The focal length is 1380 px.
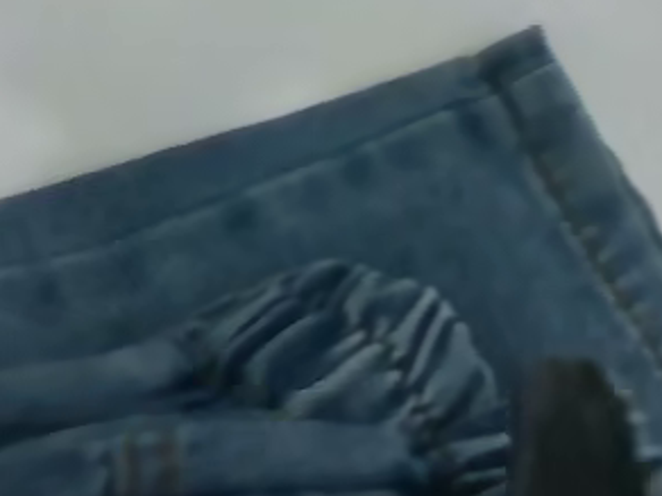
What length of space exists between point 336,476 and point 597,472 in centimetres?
16.8

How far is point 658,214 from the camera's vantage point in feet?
1.03

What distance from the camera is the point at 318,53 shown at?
0.31 meters

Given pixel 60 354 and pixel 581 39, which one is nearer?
pixel 60 354

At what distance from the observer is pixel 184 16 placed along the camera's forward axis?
305 millimetres

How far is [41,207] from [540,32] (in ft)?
0.40

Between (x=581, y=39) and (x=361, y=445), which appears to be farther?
(x=581, y=39)

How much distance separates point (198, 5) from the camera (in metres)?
0.31

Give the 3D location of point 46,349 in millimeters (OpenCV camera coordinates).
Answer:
(-55, 20, 274)

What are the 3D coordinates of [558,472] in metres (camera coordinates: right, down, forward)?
(0.017, 0.017, 0.105)

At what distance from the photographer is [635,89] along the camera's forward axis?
321 millimetres

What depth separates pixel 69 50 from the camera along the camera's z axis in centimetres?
29.8

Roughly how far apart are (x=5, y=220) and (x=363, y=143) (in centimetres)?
7.8

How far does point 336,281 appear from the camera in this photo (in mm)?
289

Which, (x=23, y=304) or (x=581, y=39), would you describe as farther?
(x=581, y=39)

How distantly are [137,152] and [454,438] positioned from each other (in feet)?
0.29

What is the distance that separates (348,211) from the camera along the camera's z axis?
11.75 inches

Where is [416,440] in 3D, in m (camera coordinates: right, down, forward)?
(0.017, 0.038, 0.278)

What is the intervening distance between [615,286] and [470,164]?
41mm

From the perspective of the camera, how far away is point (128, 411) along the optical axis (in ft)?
0.89
